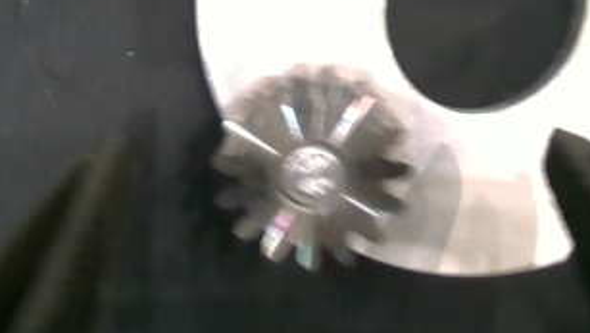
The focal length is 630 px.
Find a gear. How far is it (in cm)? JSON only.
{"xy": [316, 129], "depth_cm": 12.9}
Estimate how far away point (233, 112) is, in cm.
15.3
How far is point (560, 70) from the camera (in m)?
0.151
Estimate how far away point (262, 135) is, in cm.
12.9
